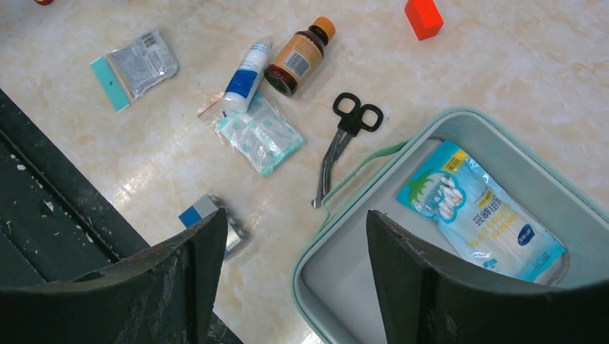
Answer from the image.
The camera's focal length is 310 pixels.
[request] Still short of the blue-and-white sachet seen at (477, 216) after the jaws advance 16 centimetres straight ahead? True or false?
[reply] False.
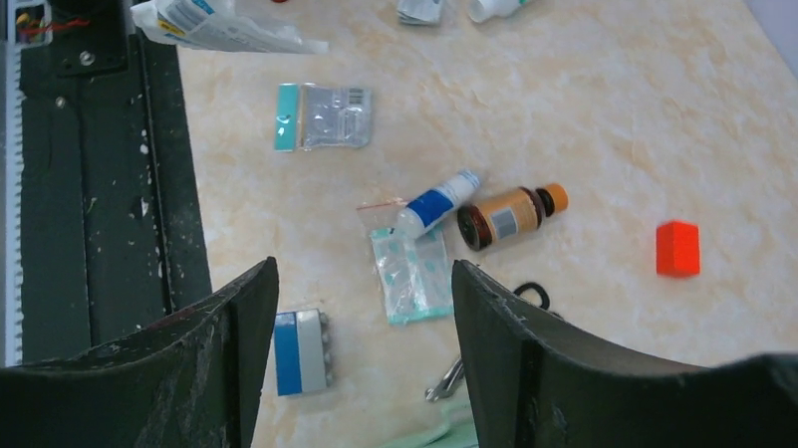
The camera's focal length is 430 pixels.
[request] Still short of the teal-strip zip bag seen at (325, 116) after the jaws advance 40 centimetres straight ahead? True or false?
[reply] False.
